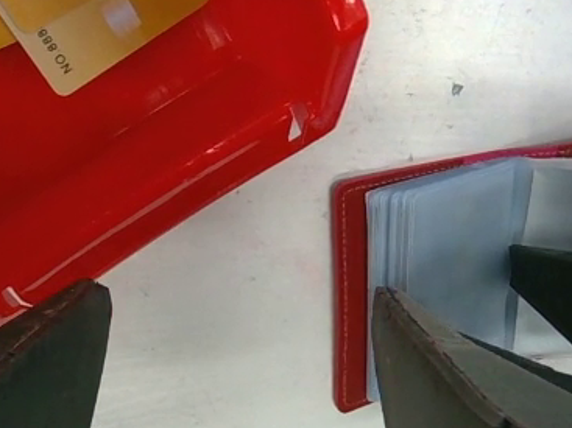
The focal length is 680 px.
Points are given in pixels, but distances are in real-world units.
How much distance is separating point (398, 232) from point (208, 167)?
10.0 cm

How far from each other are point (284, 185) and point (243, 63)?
0.170 ft

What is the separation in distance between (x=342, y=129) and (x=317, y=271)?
0.056m

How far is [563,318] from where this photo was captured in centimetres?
27.6

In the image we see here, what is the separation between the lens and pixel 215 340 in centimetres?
25.8

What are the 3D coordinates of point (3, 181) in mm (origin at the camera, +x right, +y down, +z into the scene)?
(-87, -10, 203)

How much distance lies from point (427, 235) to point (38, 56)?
0.157 m

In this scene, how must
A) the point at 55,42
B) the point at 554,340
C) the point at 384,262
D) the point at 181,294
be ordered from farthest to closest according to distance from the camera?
the point at 554,340
the point at 384,262
the point at 181,294
the point at 55,42

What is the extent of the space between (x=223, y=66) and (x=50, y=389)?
0.133 meters

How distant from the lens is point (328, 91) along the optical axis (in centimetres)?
17.7

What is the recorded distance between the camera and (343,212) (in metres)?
0.258

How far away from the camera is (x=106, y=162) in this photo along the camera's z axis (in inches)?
7.92

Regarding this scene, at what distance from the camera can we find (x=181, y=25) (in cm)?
20.8

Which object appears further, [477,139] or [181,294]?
[477,139]

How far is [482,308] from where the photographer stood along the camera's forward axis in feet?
0.957

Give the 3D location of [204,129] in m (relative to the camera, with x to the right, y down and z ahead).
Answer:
(-0.023, -0.024, 0.193)

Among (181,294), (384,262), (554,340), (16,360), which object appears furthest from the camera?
(554,340)

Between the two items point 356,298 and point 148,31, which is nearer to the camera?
point 148,31

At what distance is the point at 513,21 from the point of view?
26.0cm

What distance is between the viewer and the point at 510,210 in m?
0.278

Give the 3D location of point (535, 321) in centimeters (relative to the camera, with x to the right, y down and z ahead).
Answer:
(11.2, 4.9, 30.8)

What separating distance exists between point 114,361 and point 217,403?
0.048 metres

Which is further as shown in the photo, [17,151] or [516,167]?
[516,167]
